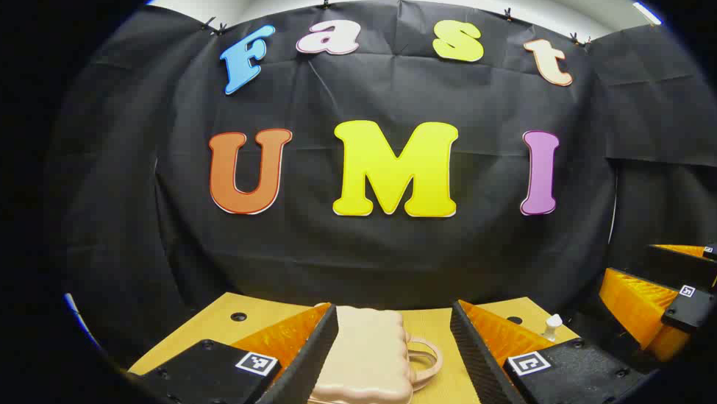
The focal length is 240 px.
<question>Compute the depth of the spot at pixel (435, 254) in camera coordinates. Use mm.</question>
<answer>561 mm.</answer>
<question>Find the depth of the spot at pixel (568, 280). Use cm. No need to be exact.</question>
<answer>That's 50 cm.</answer>
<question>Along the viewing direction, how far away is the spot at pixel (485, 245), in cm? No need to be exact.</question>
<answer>Somewhere near 54 cm.</answer>
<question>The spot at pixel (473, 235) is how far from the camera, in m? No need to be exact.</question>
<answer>It's about 0.54 m away.</answer>
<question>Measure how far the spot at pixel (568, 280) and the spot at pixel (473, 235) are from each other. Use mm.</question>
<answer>The distance is about 443 mm.</answer>
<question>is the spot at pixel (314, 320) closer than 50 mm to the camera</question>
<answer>no</answer>
